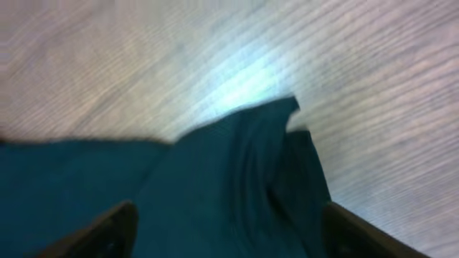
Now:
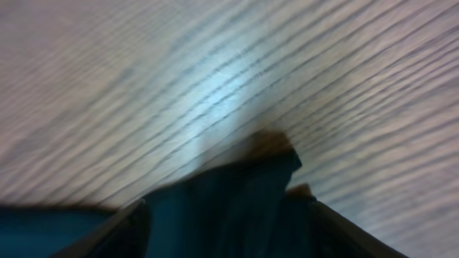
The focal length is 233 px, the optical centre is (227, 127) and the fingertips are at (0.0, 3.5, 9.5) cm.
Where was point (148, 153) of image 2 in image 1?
[192, 104]
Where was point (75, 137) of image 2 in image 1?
[142, 90]
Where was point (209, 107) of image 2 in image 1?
[236, 73]
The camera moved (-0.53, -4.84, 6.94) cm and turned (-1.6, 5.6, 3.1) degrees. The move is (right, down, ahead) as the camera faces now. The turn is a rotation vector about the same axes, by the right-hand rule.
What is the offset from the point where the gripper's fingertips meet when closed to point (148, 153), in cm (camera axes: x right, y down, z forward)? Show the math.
In image 1: (192, 104)
Lens distortion: small
Corrected for the turn = (192, 104) rotated by (1.6, -5.6, -3.1) degrees = (167, 99)
Disparity in y = 99 - 153 = -54 px
Pixels from centre = 99 - 127 = -28 px
Depth = (focal length * move down - pixels from centre * move ahead) / disparity = (233 * (-4.84) - (-28) * 6.94) / (-54) = (-1127.72 - (-194.32)) / (-54) = -933.4 / (-54) = 17.3 cm
Right of the camera = (x - centre x) * depth / focal length = (148 - 227) * 17.3 / 233 = -5.9 cm
Down from the camera = (y - centre y) * depth / focal length = (153 - 127) * 17.3 / 233 = 1.9 cm
Offset = (right, down, depth) - fingertips = (-5.9, 1.9, 17.3) - (0.0, 3.5, 9.5) = (-5.9, -1.6, 7.8) cm
Between the fingers? no
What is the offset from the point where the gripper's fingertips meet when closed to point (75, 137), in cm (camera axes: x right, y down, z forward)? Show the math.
In image 1: (142, 90)
Lens distortion: small
Corrected for the turn = (142, 90) rotated by (1.6, -5.6, -3.1) degrees = (112, 87)
Disparity in y = 87 - 137 = -50 px
Pixels from centre = 87 - 127 = -40 px
Depth = (focal length * move down - pixels from centre * move ahead) / disparity = (233 * (-4.84) - (-40) * 6.94) / (-50) = (-1127.72 - (-277.6)) / (-50) = -850.12 / (-50) = 17.0 cm
Right of the camera = (x - centre x) * depth / focal length = (75 - 227) * 17.0 / 233 = -11.1 cm
Down from the camera = (y - centre y) * depth / focal length = (137 - 127) * 17.0 / 233 = 0.7 cm
Offset = (right, down, depth) - fingertips = (-11.1, 0.7, 17.0) - (0.0, 3.5, 9.5) = (-11.1, -2.8, 7.5) cm
Between the fingers? no
